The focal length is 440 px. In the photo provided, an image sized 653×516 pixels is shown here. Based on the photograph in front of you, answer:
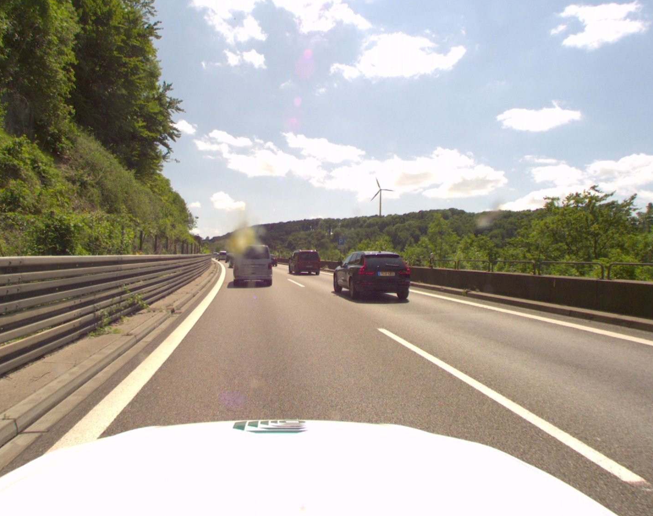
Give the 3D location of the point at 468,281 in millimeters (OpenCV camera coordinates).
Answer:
(5125, 877, 17595)

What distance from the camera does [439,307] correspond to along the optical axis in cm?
1331

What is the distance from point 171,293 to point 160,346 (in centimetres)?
847

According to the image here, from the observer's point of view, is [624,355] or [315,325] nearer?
[624,355]

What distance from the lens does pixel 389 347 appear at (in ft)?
24.1

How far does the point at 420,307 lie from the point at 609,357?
6094 millimetres

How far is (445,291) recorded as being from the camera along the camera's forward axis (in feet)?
59.1

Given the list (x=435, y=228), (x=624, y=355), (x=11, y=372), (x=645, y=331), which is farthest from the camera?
(x=435, y=228)

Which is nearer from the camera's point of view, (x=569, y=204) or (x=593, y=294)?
(x=593, y=294)

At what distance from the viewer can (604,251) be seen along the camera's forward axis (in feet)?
84.5

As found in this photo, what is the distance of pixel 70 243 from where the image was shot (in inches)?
334

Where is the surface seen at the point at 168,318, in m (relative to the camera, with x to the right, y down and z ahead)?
(-3.86, 1.43, 10.31)

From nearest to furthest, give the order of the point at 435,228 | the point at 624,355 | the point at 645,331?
the point at 624,355 → the point at 645,331 → the point at 435,228

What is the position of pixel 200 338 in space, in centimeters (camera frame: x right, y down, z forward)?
(-235, 145, 788)

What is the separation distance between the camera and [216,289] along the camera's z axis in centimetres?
1868

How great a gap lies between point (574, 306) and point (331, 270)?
85.9ft

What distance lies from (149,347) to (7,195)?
9.26 meters

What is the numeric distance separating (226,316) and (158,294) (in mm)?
3352

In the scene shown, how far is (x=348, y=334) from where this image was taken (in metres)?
8.57

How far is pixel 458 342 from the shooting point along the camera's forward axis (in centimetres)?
795

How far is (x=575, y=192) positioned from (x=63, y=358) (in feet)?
94.3

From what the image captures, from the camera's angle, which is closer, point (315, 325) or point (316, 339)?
point (316, 339)

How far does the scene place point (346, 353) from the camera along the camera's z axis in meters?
6.88
